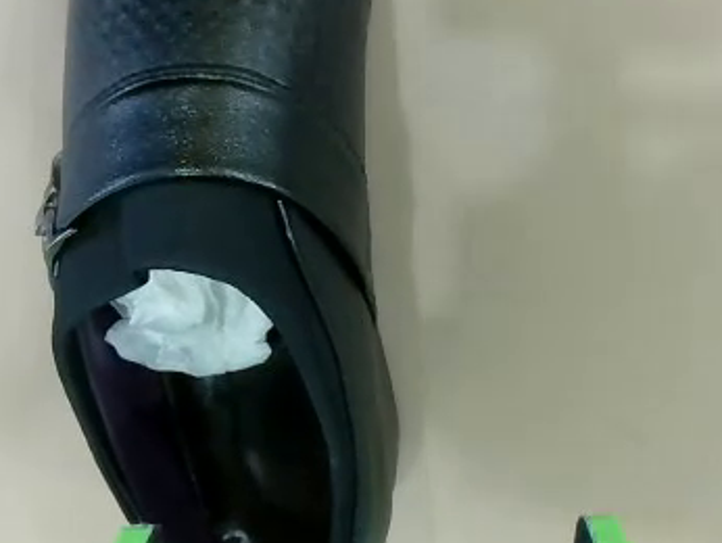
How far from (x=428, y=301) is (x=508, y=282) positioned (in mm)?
25

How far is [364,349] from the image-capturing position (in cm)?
16.5

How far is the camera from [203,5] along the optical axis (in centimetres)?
15.6

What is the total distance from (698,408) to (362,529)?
123 millimetres

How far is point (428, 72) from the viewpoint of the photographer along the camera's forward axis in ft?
0.69

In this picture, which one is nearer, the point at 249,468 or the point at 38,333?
the point at 249,468

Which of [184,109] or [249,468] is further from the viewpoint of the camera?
[249,468]

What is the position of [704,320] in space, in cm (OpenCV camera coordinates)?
(10.5, 1.4, 21.6)

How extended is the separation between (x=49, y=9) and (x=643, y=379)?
0.741 ft

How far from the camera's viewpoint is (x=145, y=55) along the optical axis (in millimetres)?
155

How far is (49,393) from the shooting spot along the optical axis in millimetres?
269

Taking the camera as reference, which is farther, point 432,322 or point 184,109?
point 432,322

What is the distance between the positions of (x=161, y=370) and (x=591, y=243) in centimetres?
12.7

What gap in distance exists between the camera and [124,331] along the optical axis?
0.568ft

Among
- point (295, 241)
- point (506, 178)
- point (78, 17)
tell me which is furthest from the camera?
point (506, 178)

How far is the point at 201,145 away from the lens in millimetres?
144

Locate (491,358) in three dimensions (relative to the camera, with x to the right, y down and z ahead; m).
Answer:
(0.041, 0.027, 0.233)

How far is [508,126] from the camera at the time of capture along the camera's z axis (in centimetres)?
21.2

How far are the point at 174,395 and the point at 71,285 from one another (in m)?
0.05

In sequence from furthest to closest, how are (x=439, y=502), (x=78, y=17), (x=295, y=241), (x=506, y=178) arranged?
(x=439, y=502) > (x=506, y=178) > (x=78, y=17) > (x=295, y=241)

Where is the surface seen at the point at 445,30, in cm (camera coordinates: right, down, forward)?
(2.4, -6.9, 20.7)

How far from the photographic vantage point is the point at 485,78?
0.21 m

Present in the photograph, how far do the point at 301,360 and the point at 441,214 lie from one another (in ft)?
0.29
